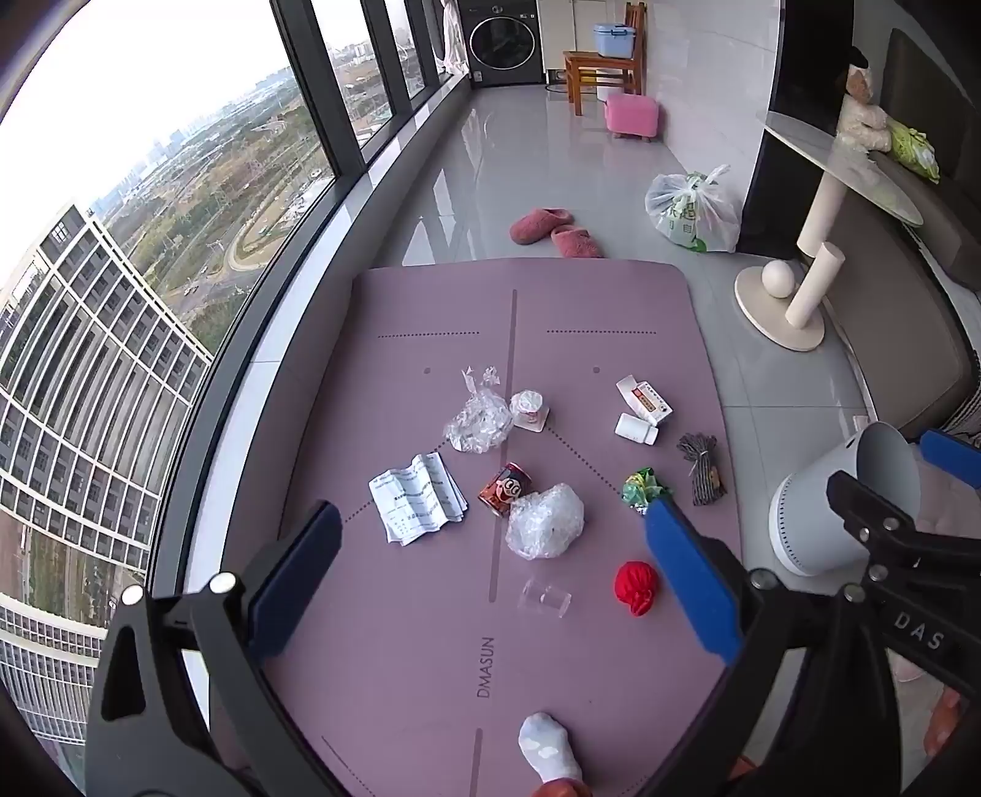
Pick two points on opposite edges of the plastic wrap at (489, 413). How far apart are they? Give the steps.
Physical span ≈ 10.3 cm
Opposite edges: (464, 405), (513, 422)
Span in pixels = sqrt((513 - 464)^2 + (422 - 405)^2) = 52 px
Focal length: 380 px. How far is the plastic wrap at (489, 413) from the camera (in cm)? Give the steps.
Distance = focal length * physical span / span in pixels = 380 * 10.3 / 52 = 75.3 cm
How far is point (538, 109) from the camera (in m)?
1.899
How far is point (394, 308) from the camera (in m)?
1.001
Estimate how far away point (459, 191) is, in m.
1.347
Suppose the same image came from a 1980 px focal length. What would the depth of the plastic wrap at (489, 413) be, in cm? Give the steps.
Distance = focal length * physical span / span in pixels = 1980 * 10.3 / 52 = 392.2 cm
